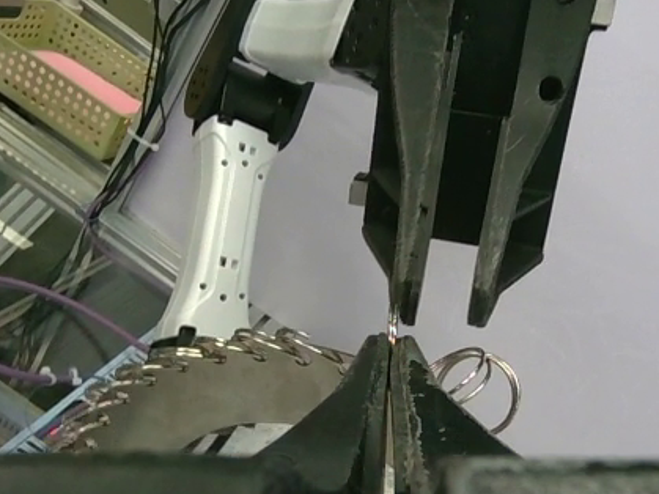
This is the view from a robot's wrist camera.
> More than 30 cm between the camera and pixel (364, 13)? True or false?
True.
> Quick one: depth of pixel (92, 268)?
79.3 cm.
> how far away is pixel (183, 392) from pixel (176, 197)
68.4 cm.
> Camera distance of pixel (176, 197)?
81.6 cm.
> Please give distance of pixel (92, 0) from pixel (612, 98).
104.5 cm.
